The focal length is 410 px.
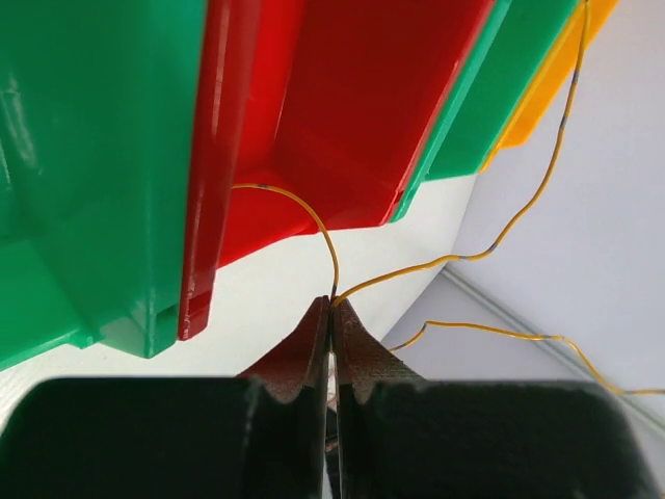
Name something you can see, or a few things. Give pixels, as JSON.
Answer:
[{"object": "red bin", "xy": [343, 103]}]

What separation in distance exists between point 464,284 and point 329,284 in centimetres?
73.8

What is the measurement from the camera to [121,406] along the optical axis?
32 millimetres

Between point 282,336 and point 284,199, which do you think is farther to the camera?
point 282,336

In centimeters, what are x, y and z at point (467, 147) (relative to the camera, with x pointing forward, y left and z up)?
(27.7, -9.3, 7.5)

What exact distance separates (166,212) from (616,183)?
1.860 ft

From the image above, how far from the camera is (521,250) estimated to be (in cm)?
78.2

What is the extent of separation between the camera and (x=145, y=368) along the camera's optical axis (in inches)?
10.73

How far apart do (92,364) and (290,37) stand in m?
0.20

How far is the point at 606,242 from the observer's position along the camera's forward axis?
0.59 metres

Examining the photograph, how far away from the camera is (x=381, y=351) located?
92 millimetres

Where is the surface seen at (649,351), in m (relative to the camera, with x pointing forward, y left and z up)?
(0.724, -0.578, -0.171)

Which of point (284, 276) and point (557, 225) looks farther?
point (557, 225)

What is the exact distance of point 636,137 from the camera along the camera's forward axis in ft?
1.42

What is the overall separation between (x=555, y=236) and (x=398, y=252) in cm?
27.8

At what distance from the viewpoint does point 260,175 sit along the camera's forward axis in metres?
0.22

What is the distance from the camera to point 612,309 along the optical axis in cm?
71.0

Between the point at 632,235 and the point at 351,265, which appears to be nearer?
the point at 351,265
